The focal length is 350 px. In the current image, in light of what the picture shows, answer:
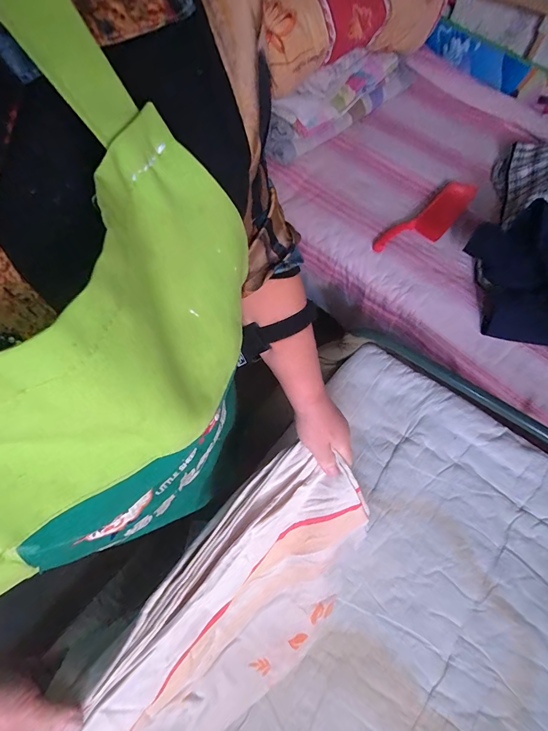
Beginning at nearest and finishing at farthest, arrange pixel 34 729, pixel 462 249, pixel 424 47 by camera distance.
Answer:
pixel 34 729 → pixel 462 249 → pixel 424 47

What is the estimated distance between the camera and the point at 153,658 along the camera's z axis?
0.364m

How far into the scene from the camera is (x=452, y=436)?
68.0 cm

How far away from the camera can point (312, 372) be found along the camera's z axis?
0.398m

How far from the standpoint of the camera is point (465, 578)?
588 millimetres

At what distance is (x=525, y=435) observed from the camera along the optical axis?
26.59 inches

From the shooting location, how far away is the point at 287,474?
434 mm

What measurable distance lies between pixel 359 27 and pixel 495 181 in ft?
1.890

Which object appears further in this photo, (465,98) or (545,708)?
(465,98)

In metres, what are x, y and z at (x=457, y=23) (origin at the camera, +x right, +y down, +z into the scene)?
(0.575, -1.070, 1.085)

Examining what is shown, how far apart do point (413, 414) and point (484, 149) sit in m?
1.001

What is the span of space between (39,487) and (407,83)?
60.79 inches

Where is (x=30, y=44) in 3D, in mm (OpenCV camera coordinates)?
(-75, -99, 107)

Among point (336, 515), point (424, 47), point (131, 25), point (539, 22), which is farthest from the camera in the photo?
point (424, 47)

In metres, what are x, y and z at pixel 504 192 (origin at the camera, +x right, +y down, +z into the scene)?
(0.677, -0.508, 1.019)

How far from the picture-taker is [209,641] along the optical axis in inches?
17.83

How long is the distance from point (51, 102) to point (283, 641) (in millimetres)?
634

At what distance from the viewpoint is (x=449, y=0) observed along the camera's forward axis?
1.047 meters

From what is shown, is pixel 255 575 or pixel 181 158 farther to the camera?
pixel 255 575

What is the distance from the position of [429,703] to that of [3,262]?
2.452 feet

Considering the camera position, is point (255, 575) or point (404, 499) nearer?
point (255, 575)

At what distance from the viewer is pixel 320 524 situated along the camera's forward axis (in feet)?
1.515

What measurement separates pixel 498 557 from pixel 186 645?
53.2 cm
